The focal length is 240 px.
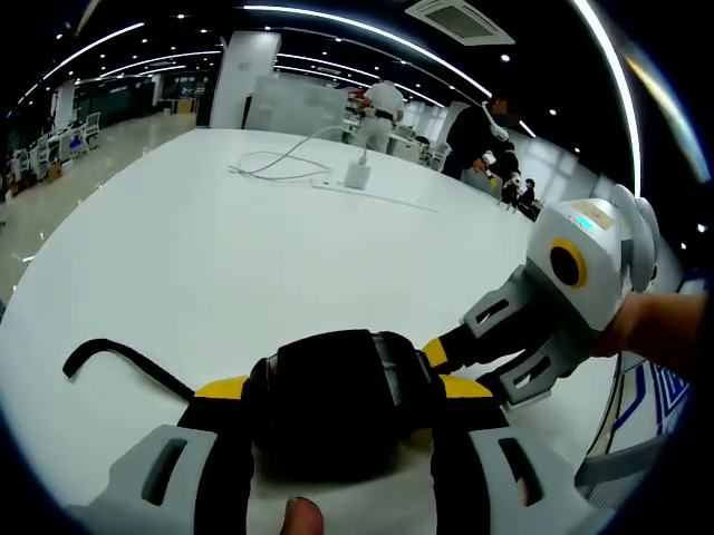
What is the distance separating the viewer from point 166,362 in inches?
4.62

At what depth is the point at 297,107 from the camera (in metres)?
0.847

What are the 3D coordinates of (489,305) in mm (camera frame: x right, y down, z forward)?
(99, 24, 148)

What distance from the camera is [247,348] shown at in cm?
15.1

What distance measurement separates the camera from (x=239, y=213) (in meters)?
0.278

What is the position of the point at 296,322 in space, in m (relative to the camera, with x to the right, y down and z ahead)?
(-0.044, 0.040, 0.183)

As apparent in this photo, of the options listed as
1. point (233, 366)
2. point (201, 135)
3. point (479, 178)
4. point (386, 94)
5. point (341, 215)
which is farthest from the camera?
point (386, 94)

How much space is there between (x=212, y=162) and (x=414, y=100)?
7028 millimetres

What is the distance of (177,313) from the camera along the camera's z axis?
5.85 inches

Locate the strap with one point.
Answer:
(108, 344)

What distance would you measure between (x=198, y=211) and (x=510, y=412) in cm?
42.6

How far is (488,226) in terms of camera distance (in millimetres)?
597

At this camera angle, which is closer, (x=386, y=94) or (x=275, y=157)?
(x=275, y=157)

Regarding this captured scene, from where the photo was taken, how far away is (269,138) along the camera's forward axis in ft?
2.232

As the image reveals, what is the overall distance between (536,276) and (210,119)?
17.094 feet

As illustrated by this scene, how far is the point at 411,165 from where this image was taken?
972mm

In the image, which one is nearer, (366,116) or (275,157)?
(275,157)

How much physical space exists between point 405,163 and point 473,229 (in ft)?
1.933
